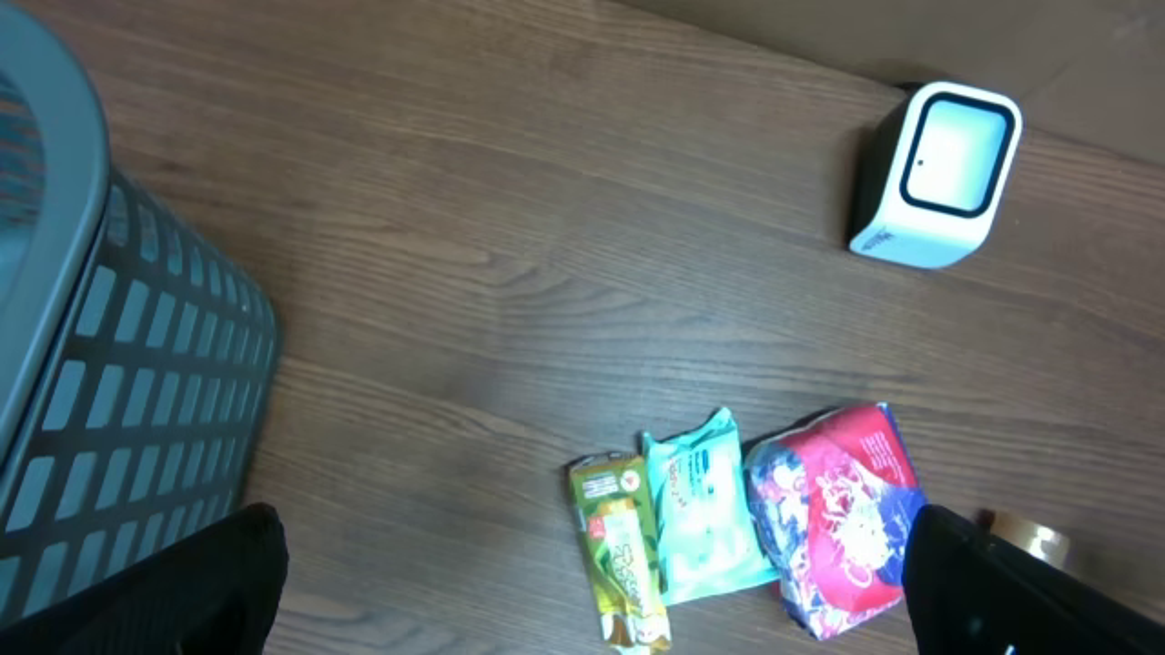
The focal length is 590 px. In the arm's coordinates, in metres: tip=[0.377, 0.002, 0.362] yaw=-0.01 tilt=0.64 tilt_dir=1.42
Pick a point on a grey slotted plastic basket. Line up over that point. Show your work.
Grey slotted plastic basket: pixel (139, 330)
Going straight down, the gripper lands at: (532, 454)
Error right in the image ≈ -0.174 m
Error up in the image ≈ 0.057 m
Image right, in the arm's axes = (cos(yaw), sin(yaw)) = (cos(-0.01), sin(-0.01)) = (1.000, -0.010)
Image up, in the arm's axes = (-sin(yaw), cos(yaw)) = (0.010, 1.000)
Move = error right × image right + error up × image up = -0.174 × (1.000, -0.010) + 0.057 × (0.010, 1.000) = (-0.173, 0.059) m
New position = tip + move = (0.377, 0.002) + (-0.173, 0.059) = (0.204, 0.061) m
Length of the move = √((-0.173)² + 0.059²) = 0.183 m
Lined up before moving (within 0.02 m)? 0.183 ≥ 0.02, so no
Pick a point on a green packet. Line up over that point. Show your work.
Green packet: pixel (608, 475)
Going straight down, the gripper lands at: (532, 454)
Error right in the image ≈ 0.054 m
Error up in the image ≈ -0.012 m
Image right, in the arm's axes = (cos(yaw), sin(yaw)) = (cos(-0.01), sin(-0.01)) = (1.000, -0.010)
Image up, in the arm's axes = (-sin(yaw), cos(yaw)) = (0.010, 1.000)
Move = error right × image right + error up × image up = 0.054 × (1.000, -0.010) + (-0.012) × (0.010, 1.000) = (0.054, -0.013) m
New position = tip + move = (0.377, 0.002) + (0.054, -0.013) = (0.431, -0.011) m
Length of the move = √(0.054² + (-0.013)²) = 0.056 m
Lined up before moving (within 0.02 m)? 0.056 ≥ 0.02, so no
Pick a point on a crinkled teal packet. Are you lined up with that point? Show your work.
Crinkled teal packet: pixel (714, 563)
Going straight down, the gripper lands at: (532, 454)
Error right in the image ≈ 0.134 m
Error up in the image ≈ -0.076 m
Image right, in the arm's axes = (cos(yaw), sin(yaw)) = (cos(-0.01), sin(-0.01)) = (1.000, -0.010)
Image up, in the arm's axes = (-sin(yaw), cos(yaw)) = (0.010, 1.000)
Move = error right × image right + error up × image up = 0.134 × (1.000, -0.010) + (-0.076) × (0.010, 1.000) = (0.133, -0.077) m
New position = tip + move = (0.377, 0.002) + (0.133, -0.077) = (0.510, -0.075) m
Length of the move = √(0.133² + (-0.077)²) = 0.154 m
Lined up (within 0.02 m)? 0.154 ≥ 0.02, so no
